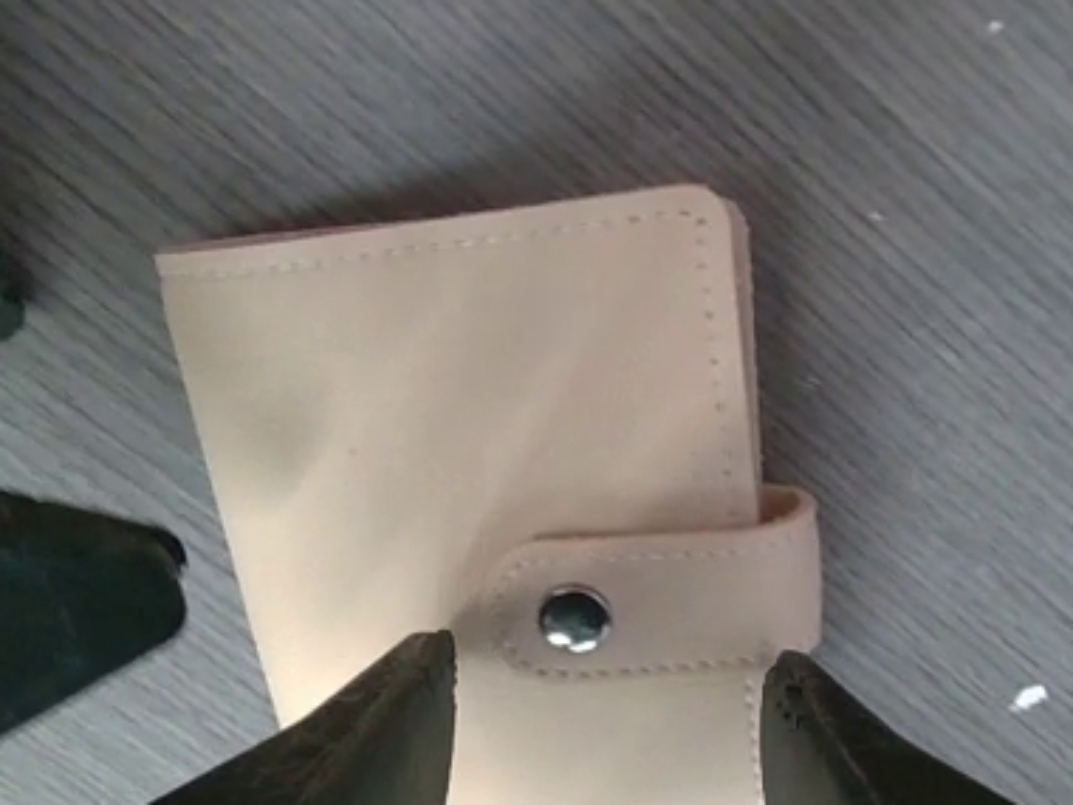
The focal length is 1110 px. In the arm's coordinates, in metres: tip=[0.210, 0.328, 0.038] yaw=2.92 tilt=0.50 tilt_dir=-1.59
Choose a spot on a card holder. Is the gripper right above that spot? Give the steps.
Card holder: at (478, 425)
Going straight down, the gripper lands at: (601, 669)
Error right in the image ~ -0.016 m
Error up in the image ~ 0.034 m
Image right, in the arm's axes = (cos(yaw), sin(yaw)) = (cos(2.92), sin(2.92)) = (-0.976, 0.220)
Image up, in the arm's axes = (-sin(yaw), cos(yaw)) = (-0.220, -0.976)
Move = error right * image right + error up * image up = -0.016 * (-0.976, 0.220) + 0.034 * (-0.220, -0.976) = (0.008, -0.037) m
New position = tip + move = (0.210, 0.328) + (0.008, -0.037) = (0.218, 0.291) m
Length of the move = sqrt(0.008**2 + (-0.037)**2) = 0.038 m
Lined up (within 0.02 m)? 0.038 >= 0.02, so no
